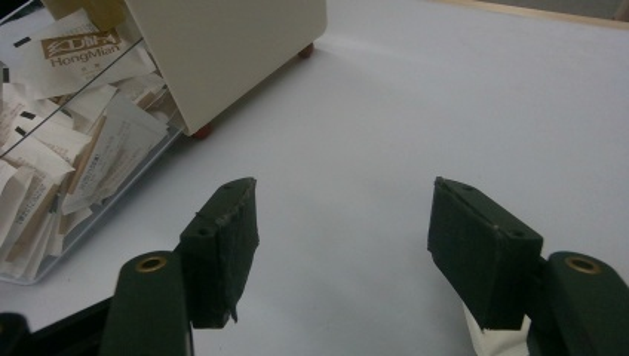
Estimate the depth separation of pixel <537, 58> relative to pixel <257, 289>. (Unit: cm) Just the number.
11
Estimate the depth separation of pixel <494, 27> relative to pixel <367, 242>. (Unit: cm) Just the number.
13
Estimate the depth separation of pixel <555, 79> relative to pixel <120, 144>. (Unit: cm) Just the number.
7
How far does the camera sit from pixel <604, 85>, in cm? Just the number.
24
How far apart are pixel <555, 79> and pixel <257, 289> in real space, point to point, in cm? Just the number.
26
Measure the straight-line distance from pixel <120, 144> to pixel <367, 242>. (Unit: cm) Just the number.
14
